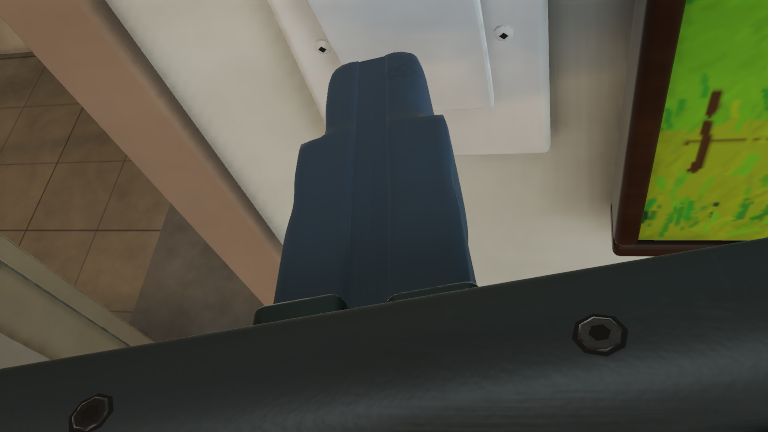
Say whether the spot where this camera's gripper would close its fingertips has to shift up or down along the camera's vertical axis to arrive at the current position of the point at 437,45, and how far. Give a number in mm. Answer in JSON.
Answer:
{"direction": "up", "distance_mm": 21}

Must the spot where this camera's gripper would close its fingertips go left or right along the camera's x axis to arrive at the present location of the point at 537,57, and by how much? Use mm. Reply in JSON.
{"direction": "right", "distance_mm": 45}

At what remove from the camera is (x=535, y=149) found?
9.04 inches

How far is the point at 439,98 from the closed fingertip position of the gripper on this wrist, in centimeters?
6.0

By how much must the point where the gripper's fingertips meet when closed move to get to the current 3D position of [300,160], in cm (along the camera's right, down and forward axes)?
(-1.5, 1.7, -3.2)

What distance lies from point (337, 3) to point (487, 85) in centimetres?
5.4

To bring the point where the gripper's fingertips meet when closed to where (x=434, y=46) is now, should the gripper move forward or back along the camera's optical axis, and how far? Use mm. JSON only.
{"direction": "forward", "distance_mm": 35}

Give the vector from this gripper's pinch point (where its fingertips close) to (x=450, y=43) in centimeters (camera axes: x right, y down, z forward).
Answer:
(1.9, -2.1, 3.3)

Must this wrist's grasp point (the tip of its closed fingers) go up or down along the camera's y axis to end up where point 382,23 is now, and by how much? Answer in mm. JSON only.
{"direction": "up", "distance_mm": 25}

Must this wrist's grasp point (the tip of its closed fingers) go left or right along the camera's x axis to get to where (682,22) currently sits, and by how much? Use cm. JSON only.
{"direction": "right", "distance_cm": 7.3}

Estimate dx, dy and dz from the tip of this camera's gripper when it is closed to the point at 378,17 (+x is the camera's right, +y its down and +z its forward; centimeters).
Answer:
(-0.1, -2.6, 2.5)

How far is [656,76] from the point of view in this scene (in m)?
0.173

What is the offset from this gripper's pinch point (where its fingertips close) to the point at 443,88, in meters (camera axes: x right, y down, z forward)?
(0.018, -0.012, 0.052)

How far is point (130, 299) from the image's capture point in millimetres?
1778

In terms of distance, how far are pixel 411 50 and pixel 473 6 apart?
0.026 metres

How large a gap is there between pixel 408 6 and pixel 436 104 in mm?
45

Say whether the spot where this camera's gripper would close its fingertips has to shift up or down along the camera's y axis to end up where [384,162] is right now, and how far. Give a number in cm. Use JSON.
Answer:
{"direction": "down", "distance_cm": 1.8}

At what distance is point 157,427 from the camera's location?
6.3 cm

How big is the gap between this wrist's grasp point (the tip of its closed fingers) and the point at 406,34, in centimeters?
3.9

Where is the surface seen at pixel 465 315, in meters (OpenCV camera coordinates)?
(0.008, 0.010, 0.065)
